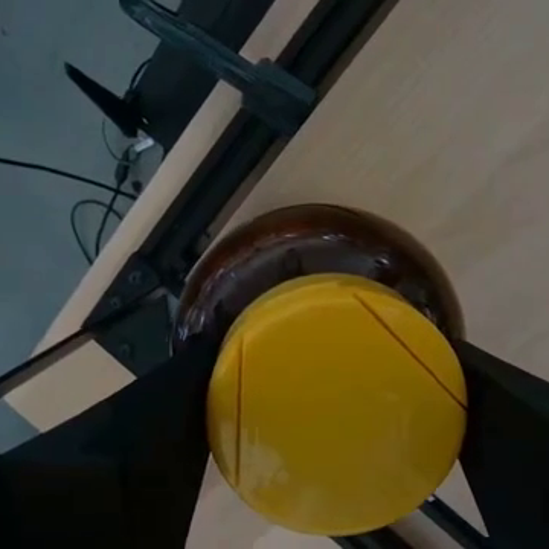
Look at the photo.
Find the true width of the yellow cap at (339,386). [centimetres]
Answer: roughly 4.5 centimetres
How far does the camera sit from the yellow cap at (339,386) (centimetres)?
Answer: roughly 8.1 centimetres
